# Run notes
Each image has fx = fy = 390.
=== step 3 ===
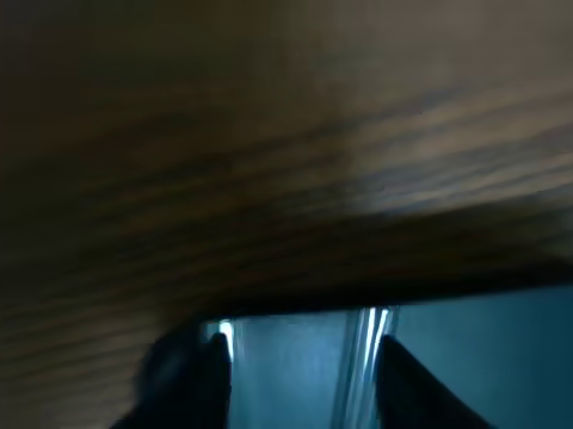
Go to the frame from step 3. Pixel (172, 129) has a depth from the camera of fifteen centimetres.
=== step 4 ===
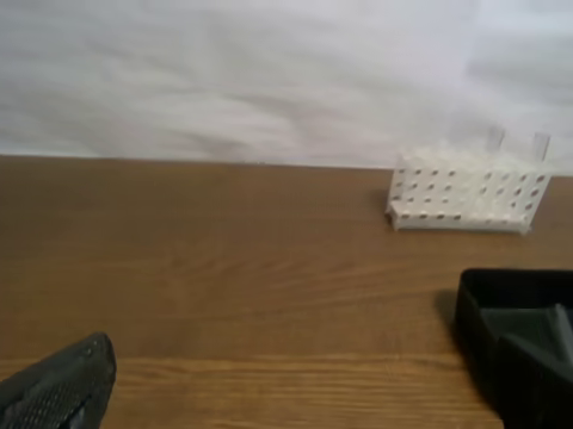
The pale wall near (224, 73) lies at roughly fifty-six centimetres from the camera.
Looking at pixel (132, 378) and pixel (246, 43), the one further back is pixel (246, 43).
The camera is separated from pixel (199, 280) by thirty-eight centimetres.
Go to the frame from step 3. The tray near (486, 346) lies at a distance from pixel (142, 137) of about sixteen centimetres.
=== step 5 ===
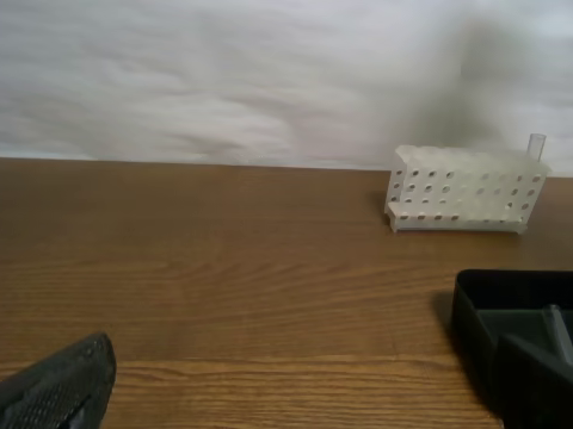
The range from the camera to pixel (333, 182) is sixty centimetres.
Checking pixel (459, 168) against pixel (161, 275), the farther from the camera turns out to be pixel (459, 168).
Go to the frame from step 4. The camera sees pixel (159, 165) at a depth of sixty-two centimetres.
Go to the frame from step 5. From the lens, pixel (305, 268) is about forty-one centimetres away.
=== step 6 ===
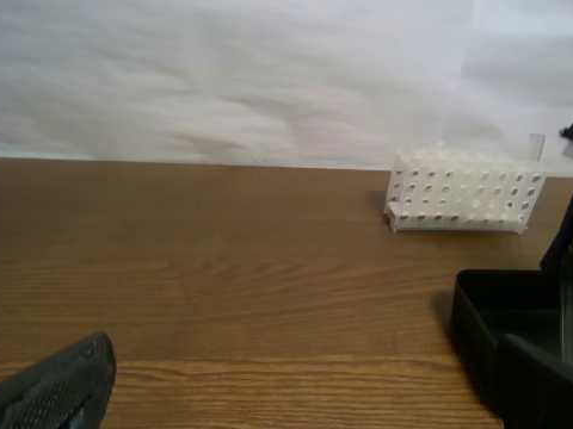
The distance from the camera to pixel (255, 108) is fifty-nine centimetres.
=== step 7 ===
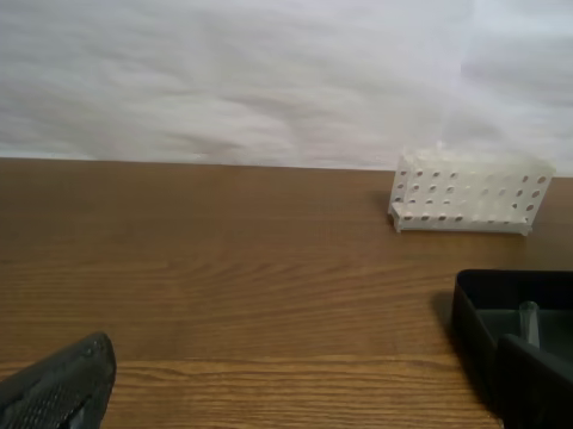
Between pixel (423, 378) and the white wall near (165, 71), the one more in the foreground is pixel (423, 378).
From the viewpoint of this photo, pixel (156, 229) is forty-six centimetres away.
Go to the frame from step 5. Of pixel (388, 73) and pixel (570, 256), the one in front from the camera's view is pixel (570, 256).
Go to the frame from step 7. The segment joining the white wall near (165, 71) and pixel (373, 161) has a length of thirty-five centimetres.
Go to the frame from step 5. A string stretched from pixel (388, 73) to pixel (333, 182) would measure eighteen centimetres.
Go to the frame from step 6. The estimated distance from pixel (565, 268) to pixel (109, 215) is forty-eight centimetres.
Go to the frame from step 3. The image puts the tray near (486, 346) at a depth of sixteen centimetres.
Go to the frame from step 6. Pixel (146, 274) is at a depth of thirty-nine centimetres.
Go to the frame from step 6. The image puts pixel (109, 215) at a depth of forty-nine centimetres.
